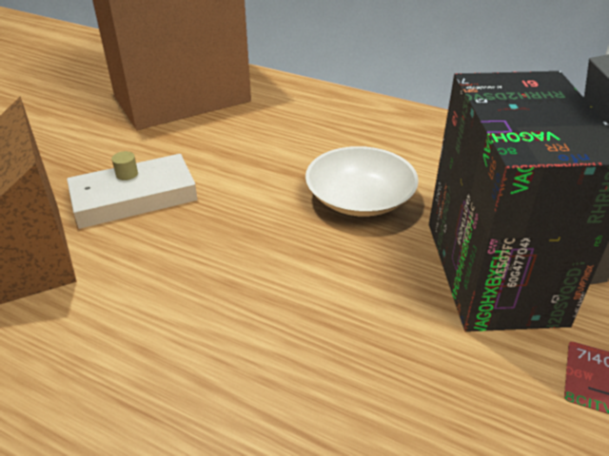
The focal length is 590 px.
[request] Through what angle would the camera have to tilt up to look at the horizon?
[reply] 40 degrees.
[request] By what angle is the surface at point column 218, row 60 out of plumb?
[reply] 0 degrees.
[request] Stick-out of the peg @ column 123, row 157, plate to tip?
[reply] 0.7 inches.
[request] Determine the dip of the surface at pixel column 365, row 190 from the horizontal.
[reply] 0 degrees.
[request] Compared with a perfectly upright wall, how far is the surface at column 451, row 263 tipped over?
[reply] 0 degrees.
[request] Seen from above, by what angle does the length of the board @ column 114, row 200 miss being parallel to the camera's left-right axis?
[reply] 23 degrees.
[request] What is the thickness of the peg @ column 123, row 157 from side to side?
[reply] 0.8 inches.
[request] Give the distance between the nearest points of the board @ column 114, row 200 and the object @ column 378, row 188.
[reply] 4.0 inches.
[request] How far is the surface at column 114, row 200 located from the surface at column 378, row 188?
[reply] 9.6 inches.
